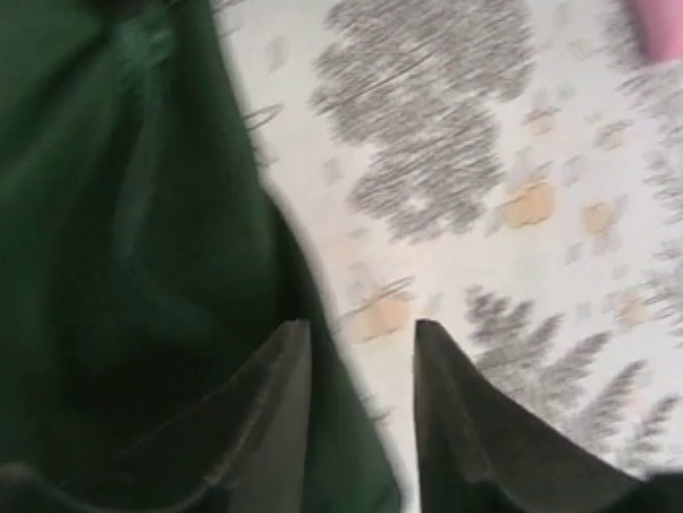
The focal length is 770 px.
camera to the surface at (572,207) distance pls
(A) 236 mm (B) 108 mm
A

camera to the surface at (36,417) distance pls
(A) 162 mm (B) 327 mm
A

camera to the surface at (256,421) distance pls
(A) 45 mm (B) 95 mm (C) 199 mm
B

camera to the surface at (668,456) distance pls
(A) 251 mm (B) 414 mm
A

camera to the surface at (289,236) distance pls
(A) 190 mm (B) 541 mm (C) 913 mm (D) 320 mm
A

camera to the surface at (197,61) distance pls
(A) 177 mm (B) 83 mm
A

